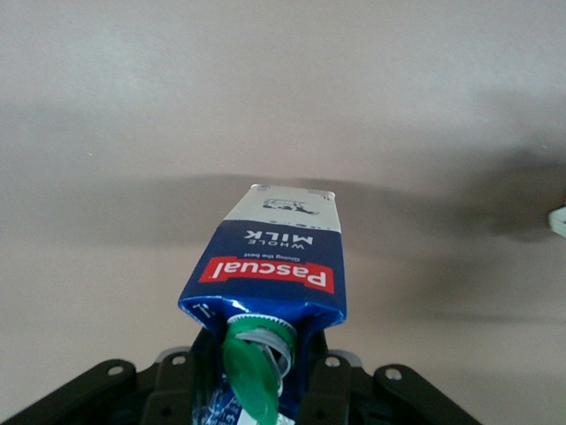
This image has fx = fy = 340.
Pixel (147, 136): less than 20 cm from camera? (yes/no)
No
Pixel (400, 202): less than 50 cm from camera? (yes/no)
Yes
Pixel (179, 317): less than 35 cm from camera? (yes/no)
No
Pixel (57, 330): less than 67 cm from camera? (yes/no)
Yes
Pixel (320, 66): less than 50 cm from camera? (yes/no)
Yes
